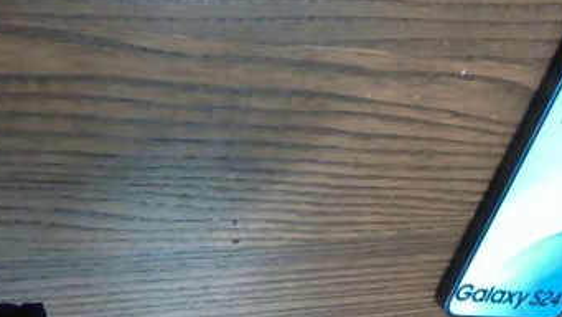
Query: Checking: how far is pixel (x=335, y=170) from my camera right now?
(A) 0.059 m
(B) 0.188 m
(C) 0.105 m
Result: (B) 0.188 m
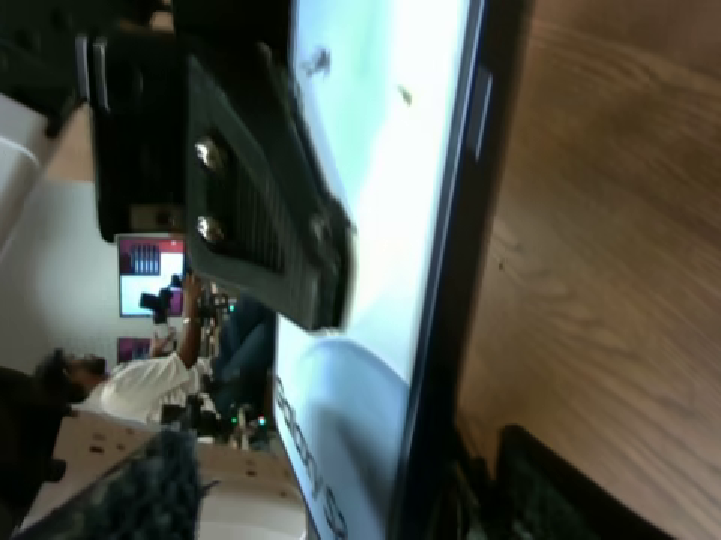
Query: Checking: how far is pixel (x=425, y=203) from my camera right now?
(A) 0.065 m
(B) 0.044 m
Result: (A) 0.065 m
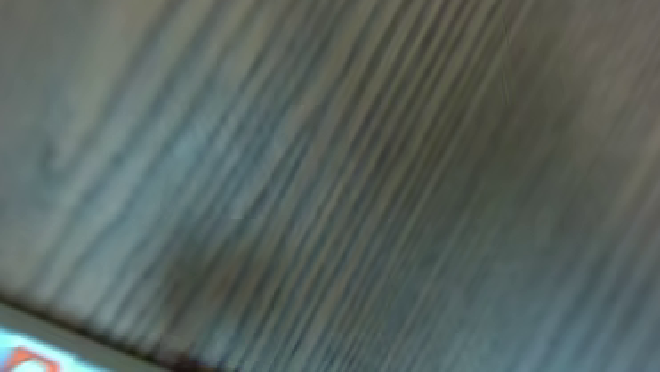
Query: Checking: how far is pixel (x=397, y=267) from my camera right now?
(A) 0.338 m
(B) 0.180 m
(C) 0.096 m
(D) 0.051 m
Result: (B) 0.180 m
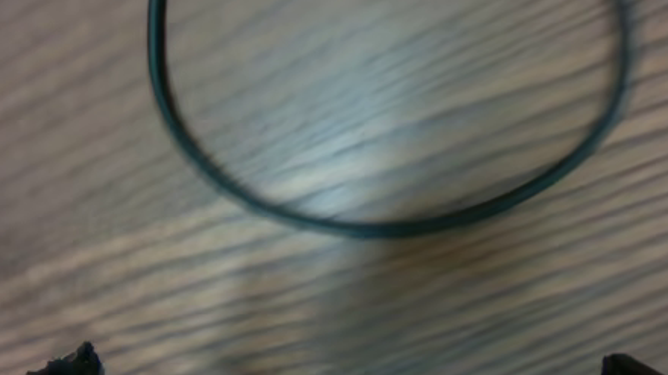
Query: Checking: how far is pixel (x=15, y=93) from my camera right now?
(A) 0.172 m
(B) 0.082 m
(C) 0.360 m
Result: (A) 0.172 m
